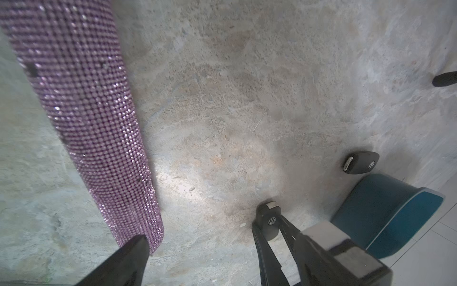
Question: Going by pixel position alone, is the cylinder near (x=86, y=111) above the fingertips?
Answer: yes

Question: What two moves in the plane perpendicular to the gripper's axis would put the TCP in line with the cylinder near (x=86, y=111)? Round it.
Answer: 6cm left; 7cm up

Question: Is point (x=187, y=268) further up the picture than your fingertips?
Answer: no

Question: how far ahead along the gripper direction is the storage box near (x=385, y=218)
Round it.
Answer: 11cm

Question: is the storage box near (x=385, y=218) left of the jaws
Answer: no

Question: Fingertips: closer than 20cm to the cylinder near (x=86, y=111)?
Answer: yes

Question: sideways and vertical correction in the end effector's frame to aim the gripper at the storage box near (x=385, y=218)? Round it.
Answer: 25cm right; 11cm down

